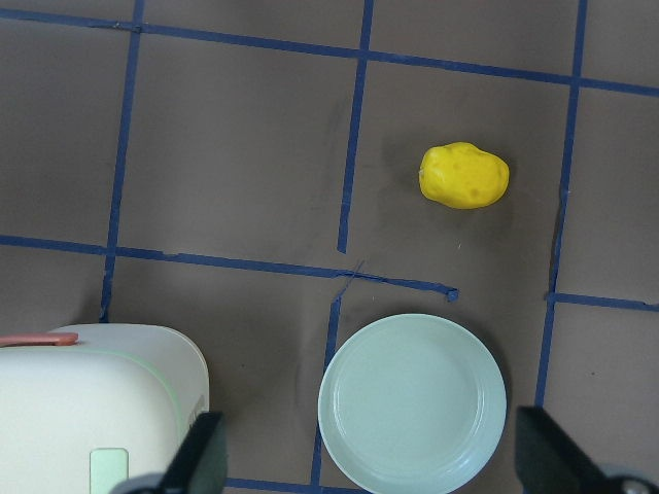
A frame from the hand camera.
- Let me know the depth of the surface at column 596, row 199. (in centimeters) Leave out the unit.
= 52.4
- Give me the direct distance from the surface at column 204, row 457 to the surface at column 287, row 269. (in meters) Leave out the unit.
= 0.393
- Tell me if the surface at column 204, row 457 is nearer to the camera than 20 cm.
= yes
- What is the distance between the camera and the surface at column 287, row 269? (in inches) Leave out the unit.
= 20.2
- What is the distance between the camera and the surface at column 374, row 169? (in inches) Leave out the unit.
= 20.3
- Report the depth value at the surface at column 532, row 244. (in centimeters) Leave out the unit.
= 52.2
